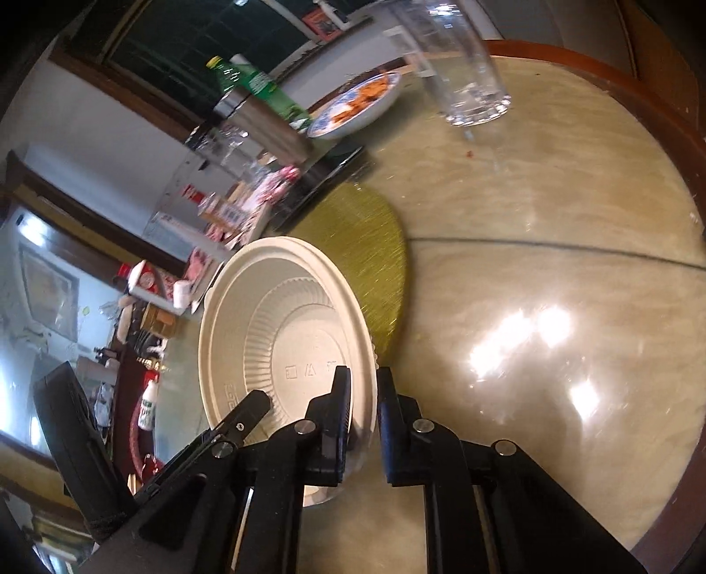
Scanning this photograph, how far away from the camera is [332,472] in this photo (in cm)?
6.9

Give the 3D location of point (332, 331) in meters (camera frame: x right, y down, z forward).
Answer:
(-0.017, 0.016, 0.159)

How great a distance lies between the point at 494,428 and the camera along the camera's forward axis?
5.49 inches

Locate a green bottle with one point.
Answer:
(260, 91)

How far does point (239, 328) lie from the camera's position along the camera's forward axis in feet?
0.59

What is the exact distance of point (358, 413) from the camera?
98 millimetres

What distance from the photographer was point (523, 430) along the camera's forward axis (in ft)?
0.42

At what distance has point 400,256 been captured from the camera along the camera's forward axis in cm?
21.1

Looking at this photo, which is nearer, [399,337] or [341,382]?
[341,382]

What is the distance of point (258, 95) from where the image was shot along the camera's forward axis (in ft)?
1.49

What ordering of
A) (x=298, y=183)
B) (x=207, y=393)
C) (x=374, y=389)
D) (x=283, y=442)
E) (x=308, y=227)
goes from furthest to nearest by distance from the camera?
1. (x=298, y=183)
2. (x=308, y=227)
3. (x=207, y=393)
4. (x=374, y=389)
5. (x=283, y=442)

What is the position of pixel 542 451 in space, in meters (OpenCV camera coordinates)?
(0.106, 0.086, 0.115)

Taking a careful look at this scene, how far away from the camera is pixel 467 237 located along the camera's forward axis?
0.663 ft

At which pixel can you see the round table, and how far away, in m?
(552, 212), 0.162 m

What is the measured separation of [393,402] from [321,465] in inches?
1.42

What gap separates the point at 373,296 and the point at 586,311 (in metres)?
0.16

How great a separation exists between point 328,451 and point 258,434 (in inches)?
4.50

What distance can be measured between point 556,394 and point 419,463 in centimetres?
11.2

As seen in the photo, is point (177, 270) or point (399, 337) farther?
point (177, 270)
